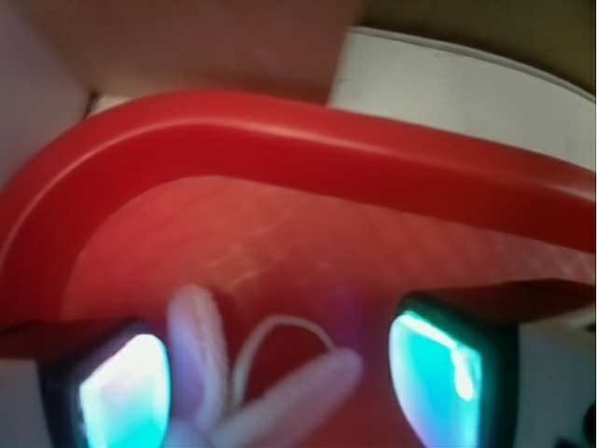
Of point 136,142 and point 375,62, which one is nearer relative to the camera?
point 136,142

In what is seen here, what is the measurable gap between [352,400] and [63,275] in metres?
0.084

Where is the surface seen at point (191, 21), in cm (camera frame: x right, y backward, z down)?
(-2.0, -6.3, -4.4)

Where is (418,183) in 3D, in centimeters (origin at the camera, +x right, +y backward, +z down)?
(3.3, -7.5, -1.1)

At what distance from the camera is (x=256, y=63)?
0.071m

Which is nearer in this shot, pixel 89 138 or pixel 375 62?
pixel 89 138

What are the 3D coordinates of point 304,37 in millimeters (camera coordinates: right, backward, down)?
(4, -63, -40)

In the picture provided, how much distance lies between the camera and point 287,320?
0.269 feet

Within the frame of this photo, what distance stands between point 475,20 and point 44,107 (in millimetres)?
136

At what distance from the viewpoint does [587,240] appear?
0.080 metres

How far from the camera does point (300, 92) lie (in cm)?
7.8

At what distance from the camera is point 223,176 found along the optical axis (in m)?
0.087

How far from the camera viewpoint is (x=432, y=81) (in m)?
0.102

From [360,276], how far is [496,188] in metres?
0.040

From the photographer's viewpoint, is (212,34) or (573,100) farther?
(573,100)

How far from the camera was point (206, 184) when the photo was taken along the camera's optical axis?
8.7 cm

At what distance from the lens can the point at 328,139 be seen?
70 millimetres

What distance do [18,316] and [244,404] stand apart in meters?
0.061

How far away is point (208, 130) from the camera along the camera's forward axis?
0.074 meters

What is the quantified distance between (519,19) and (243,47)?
9.3 centimetres
